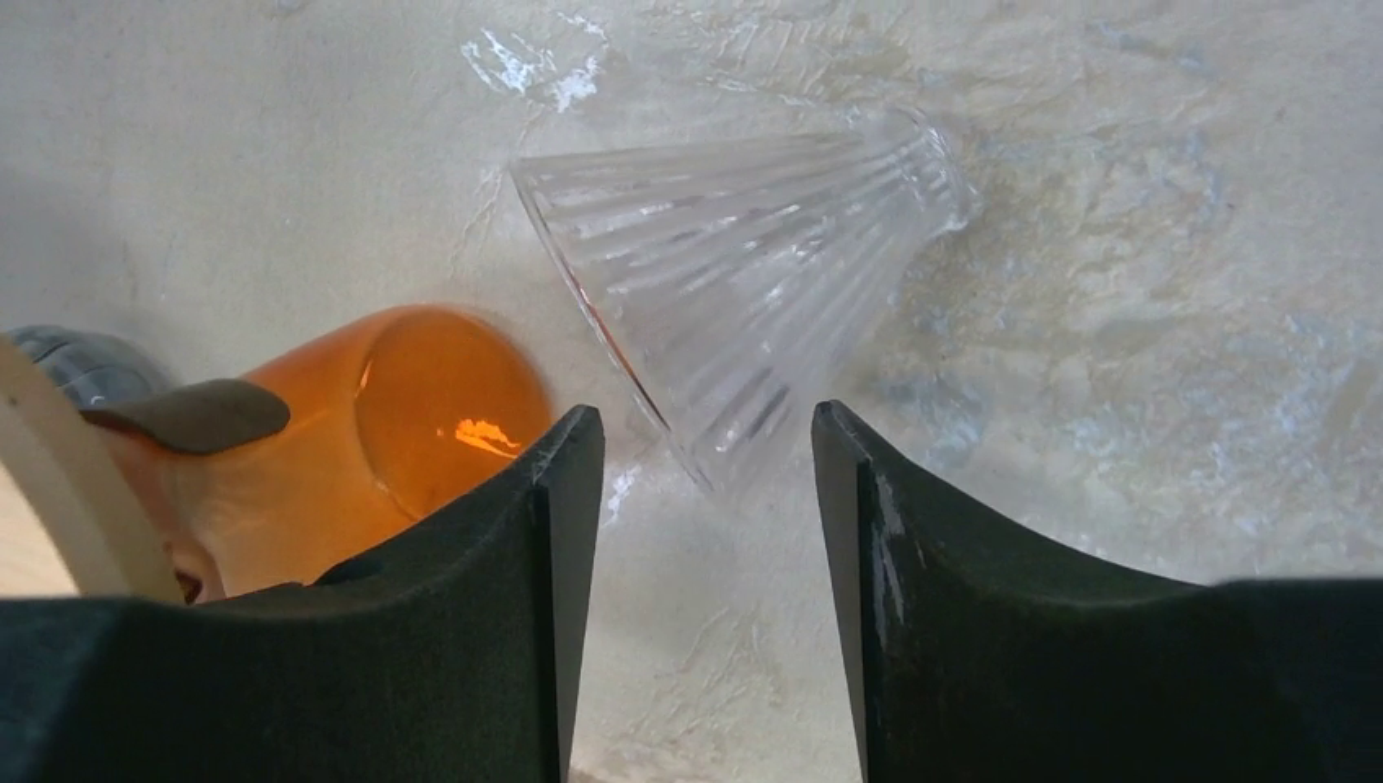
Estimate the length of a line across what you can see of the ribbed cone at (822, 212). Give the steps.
Physical size ≈ 11.0 cm
Edges: (606, 345), (943, 139)
Size in pixels = √((943 - 606)² + (345 - 139)²) = 395 px
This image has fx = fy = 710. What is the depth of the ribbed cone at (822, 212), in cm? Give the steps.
Distance from the camera = focal length × physical size / size in pixels = 710 × 11.0 / 395 = 19.8 cm
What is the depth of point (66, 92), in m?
0.269
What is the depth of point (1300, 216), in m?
0.156
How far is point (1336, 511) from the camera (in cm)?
16.5
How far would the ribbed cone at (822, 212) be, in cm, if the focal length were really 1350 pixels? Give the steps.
Distance from the camera = focal length × physical size / size in pixels = 1350 × 11.0 / 395 = 37.6 cm
